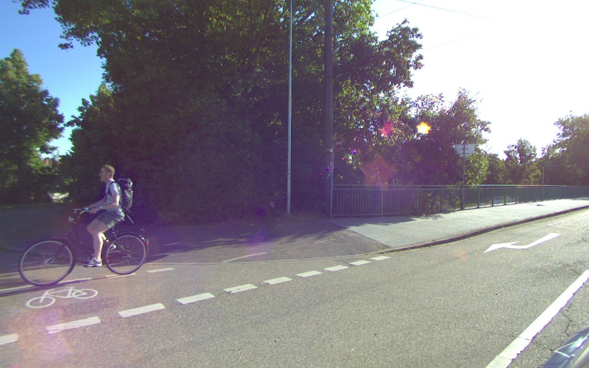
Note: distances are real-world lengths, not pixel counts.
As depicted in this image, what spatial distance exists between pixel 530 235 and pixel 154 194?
12.2 m

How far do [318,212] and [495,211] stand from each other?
9349 mm

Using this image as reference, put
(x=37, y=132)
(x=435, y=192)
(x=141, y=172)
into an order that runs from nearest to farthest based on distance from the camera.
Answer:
(x=141, y=172) < (x=435, y=192) < (x=37, y=132)

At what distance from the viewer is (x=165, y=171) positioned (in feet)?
39.1

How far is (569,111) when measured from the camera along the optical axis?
198 feet

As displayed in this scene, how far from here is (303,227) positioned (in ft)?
36.1

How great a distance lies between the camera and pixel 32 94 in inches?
1061

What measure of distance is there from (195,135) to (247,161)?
2049 mm

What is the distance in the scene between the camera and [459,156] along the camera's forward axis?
64.4ft

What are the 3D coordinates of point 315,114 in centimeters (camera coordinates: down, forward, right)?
(-294, 1473, 90)

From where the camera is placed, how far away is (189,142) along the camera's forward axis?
38.6ft

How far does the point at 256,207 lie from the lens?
1359 cm

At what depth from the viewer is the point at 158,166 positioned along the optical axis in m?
11.7

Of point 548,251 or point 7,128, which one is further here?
point 7,128

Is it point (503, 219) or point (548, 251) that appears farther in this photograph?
point (503, 219)

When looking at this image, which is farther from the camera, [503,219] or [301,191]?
[301,191]

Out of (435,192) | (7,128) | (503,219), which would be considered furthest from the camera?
(7,128)

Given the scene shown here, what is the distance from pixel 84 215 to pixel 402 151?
1357 centimetres

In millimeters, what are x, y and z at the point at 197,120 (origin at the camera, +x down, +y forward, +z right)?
(-2166, 11936, -3433)

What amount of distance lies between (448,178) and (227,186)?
13.8 metres

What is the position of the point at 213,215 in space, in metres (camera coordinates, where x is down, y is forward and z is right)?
(1.09, 12.06, -2.88)

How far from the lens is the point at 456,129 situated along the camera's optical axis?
19394mm

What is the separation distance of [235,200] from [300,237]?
3.63 metres
